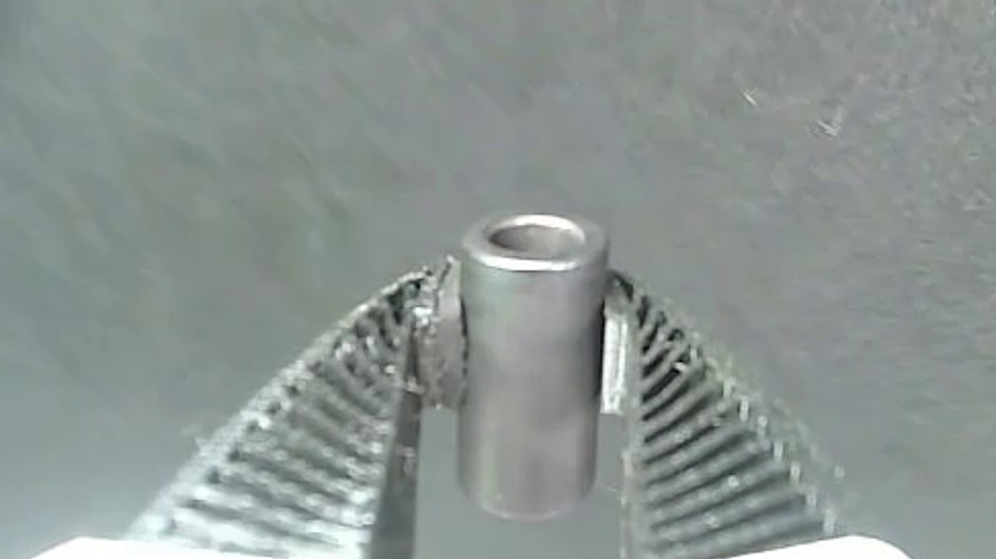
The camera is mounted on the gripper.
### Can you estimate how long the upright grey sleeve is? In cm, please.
4.2 cm

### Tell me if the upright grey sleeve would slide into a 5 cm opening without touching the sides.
yes

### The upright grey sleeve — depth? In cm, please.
12.2 cm

